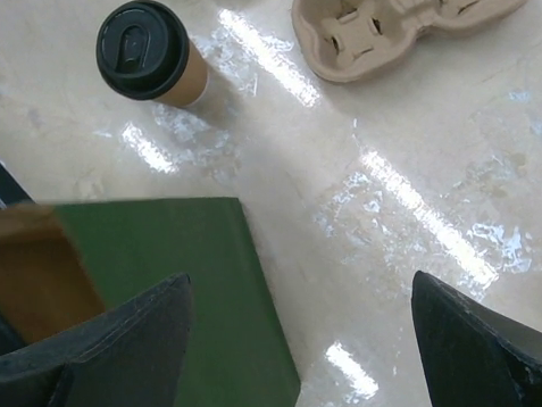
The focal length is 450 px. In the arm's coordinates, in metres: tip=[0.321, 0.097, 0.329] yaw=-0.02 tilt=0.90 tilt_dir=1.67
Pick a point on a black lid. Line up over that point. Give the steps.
Black lid: pixel (143, 46)
Spot straight below the gripper: (350, 250)
Offset right in the image ≈ -0.173 m
Offset up in the image ≈ 0.182 m
Image right, in the arm's axes = (cos(yaw), sin(yaw)) = (cos(-0.02), sin(-0.02)) = (1.000, -0.020)
Image up, in the arm's axes = (-sin(yaw), cos(yaw)) = (0.020, 1.000)
Move = offset right * image right + offset up * image up = -0.173 * (1.000, -0.020) + 0.182 * (0.020, 1.000) = (-0.169, 0.185) m
New position = tip + move = (0.321, 0.097) + (-0.169, 0.185) = (0.152, 0.282) m
Length of the move = sqrt((-0.169)^2 + 0.185^2) = 0.251 m
Already lined up (within 0.02 m)? 0.251 >= 0.02, so no
